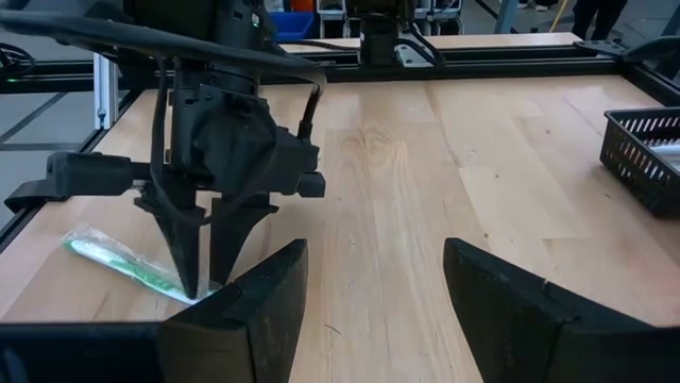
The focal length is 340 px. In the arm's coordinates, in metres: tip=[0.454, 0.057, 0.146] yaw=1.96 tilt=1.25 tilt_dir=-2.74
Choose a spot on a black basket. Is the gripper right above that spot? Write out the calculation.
Black basket: pixel (645, 128)
Spot straight below the gripper: below the picture
Error right in the picture ≈ 0.293 m
Error up in the picture ≈ 0.235 m
Picture right, in the arm's axes = (cos(yaw), sin(yaw)) = (cos(1.96), sin(1.96)) = (-0.379, 0.925)
Picture up, in the arm's axes = (-sin(yaw), cos(yaw)) = (-0.925, -0.379)
Move = error right × picture right + error up × picture up = 0.293 × (-0.379, 0.925) + 0.235 × (-0.925, -0.379) = (-0.328, 0.182) m
New position = tip + move = (0.454, 0.057) + (-0.328, 0.182) = (0.126, 0.239) m
Distance to move = √((-0.328)² + 0.182²) = 0.375 m
Lined up (within 0.02 m)? 0.375 ≥ 0.02, so no
